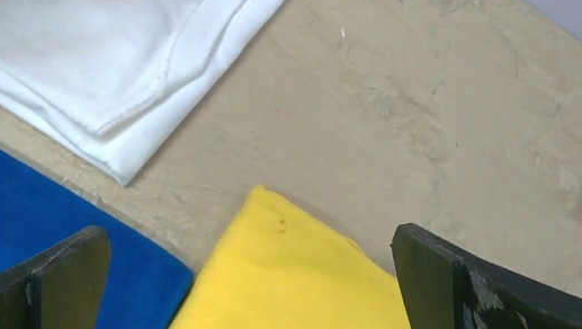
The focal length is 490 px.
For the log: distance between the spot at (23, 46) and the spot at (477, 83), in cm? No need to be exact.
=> ~35 cm.
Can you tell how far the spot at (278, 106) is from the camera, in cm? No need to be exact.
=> ~36 cm.
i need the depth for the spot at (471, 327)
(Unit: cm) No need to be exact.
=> ~10 cm.
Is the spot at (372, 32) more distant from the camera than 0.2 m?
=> Yes.
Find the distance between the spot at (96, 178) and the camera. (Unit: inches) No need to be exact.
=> ~12 in.
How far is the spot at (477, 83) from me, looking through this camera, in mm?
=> ~417 mm.
